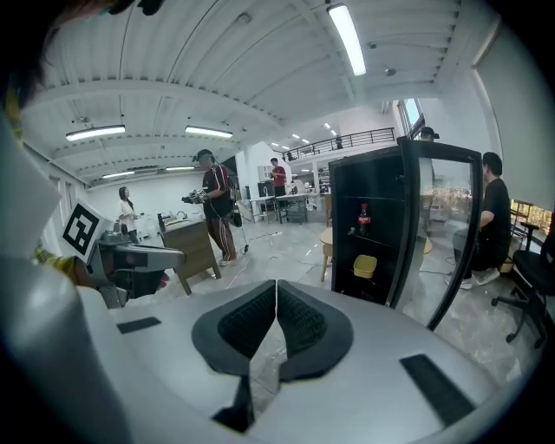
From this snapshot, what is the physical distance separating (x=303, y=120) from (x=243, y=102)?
4.876 ft

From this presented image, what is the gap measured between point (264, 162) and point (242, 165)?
797mm

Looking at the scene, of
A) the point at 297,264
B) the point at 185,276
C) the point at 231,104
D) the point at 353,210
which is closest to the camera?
the point at 353,210

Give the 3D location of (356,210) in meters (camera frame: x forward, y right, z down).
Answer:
(0.611, 0.400, -0.045)

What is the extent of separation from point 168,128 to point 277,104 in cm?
261.0

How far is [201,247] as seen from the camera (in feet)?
4.255

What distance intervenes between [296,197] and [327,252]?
92.63 inches

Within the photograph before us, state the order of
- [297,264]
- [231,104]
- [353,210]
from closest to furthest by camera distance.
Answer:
[353,210] → [297,264] → [231,104]

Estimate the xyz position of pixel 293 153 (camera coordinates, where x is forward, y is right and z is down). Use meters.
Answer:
(4.712, 0.582, -2.538)

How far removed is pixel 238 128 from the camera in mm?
3093

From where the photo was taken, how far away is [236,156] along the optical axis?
4486 mm

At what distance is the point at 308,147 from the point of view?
4.496 meters

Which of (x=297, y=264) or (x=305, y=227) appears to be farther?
(x=305, y=227)

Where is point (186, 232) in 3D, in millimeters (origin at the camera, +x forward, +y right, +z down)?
(1160, -928, 138)

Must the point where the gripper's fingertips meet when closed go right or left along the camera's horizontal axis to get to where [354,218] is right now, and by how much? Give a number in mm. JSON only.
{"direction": "right", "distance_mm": 405}

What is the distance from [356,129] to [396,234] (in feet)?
16.349

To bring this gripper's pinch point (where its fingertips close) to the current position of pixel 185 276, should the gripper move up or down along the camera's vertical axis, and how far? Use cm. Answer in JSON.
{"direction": "down", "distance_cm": 54.8}

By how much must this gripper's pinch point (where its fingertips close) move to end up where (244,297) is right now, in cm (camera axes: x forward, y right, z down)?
(-2.9, -1.6, -0.2)

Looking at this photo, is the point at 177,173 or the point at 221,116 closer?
the point at 221,116

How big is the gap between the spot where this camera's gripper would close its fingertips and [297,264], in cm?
160.0

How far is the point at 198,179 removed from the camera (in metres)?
4.894

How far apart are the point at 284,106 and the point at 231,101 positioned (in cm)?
116.5

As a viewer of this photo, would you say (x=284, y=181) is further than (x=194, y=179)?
No

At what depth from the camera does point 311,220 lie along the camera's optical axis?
349.8 centimetres

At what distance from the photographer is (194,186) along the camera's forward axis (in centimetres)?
482.7

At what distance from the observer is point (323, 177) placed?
4164 millimetres

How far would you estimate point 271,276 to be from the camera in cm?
143.9
